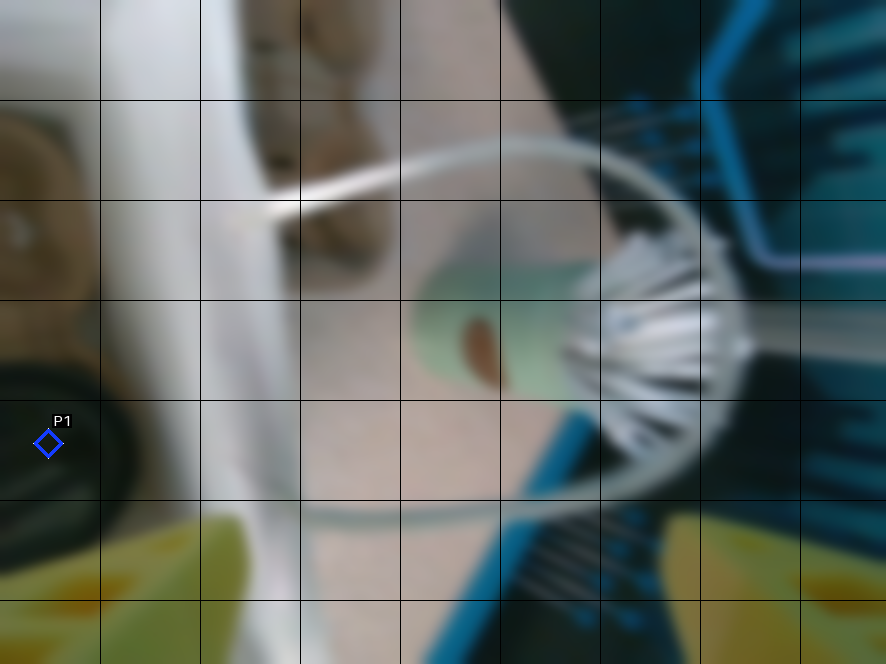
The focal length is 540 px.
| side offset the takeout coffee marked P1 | 167 millimeters to the left. |
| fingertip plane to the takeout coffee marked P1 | 112 millimeters. |
